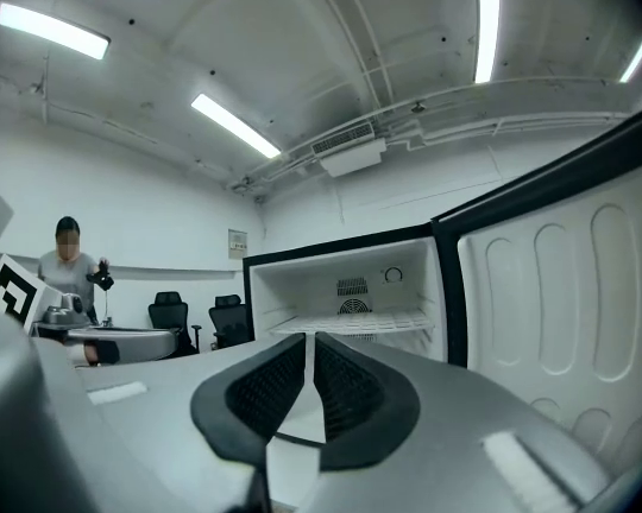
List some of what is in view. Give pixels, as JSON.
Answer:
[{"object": "shelf", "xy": [350, 325]}]

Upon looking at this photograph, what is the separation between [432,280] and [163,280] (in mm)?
2856

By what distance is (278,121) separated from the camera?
85.61 inches

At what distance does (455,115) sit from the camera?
1.809m

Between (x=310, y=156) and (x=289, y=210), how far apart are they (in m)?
1.161

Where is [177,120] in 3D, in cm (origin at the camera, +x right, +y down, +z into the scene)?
(-187.5, -178.3, 158.1)

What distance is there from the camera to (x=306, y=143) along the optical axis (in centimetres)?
214.7

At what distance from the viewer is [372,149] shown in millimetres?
2247

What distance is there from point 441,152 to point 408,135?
704 millimetres

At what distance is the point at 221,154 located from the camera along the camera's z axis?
2.462 metres

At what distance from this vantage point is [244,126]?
1.528 metres

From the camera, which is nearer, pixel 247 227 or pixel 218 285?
pixel 218 285

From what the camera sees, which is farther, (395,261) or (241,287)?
(241,287)

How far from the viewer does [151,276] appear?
5.884 ft

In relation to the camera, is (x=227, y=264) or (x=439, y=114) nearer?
(x=439, y=114)

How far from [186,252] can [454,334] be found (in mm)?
2968

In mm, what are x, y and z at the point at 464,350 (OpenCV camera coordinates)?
(195, 130, 195)

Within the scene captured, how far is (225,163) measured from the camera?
2611 mm
